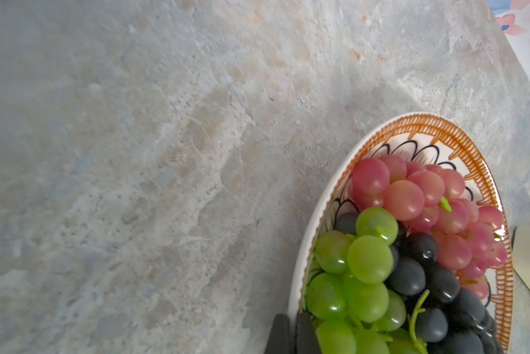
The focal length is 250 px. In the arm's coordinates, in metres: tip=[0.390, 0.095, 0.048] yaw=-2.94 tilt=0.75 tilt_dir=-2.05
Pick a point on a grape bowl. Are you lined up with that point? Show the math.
Grape bowl: pixel (358, 268)
Where the gripper would land if it went straight down: (256, 294)
Gap right in the image ≈ 0.027 m
Gap up in the image ≈ 0.017 m
Image right, in the arm's axes = (cos(yaw), sin(yaw)) = (cos(-2.94), sin(-2.94)) = (-0.980, -0.200)
Image up, in the arm's axes = (-sin(yaw), cos(yaw)) = (0.200, -0.980)
Move = gap right × image right + gap up × image up = 0.027 × (-0.980, -0.200) + 0.017 × (0.200, -0.980) = (-0.023, -0.022) m
Goal = tip + move = (0.390, 0.095) + (-0.023, -0.022) = (0.367, 0.073) m
Distance to move = √((-0.023)² + (-0.022)²) = 0.032 m
Lined up (within 0.02 m)? 0.032 ≥ 0.02, so no
